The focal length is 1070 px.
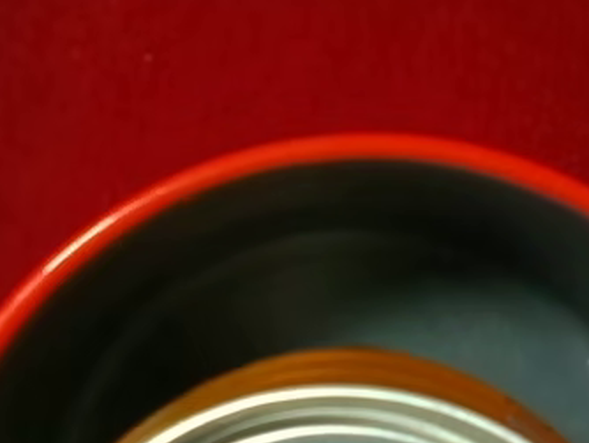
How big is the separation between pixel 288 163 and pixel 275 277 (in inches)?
2.62

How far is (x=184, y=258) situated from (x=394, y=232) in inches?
1.78

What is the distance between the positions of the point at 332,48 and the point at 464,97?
0.102ft

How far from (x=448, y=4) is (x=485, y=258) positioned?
0.057 m

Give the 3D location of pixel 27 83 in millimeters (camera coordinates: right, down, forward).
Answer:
(-58, -30, 238)

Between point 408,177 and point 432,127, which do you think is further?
point 432,127

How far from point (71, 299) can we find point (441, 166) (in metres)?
0.065

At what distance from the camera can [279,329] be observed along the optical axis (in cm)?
23.1

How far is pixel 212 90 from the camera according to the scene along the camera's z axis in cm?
23.8

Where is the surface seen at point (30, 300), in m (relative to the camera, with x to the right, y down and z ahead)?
(-0.041, 0.012, 0.166)

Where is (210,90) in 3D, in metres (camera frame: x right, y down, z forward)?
(-0.018, -0.029, 0.239)

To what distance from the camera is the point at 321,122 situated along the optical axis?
238 mm

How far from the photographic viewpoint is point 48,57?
239 millimetres

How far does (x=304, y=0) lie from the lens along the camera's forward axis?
0.789ft

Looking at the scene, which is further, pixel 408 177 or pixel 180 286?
pixel 180 286

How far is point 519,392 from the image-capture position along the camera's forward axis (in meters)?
0.230

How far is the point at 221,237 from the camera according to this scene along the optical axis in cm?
21.4

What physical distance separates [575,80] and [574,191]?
0.256 feet

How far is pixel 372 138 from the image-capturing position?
0.170 metres

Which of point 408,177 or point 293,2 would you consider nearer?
point 408,177

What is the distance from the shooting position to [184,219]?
0.598 feet
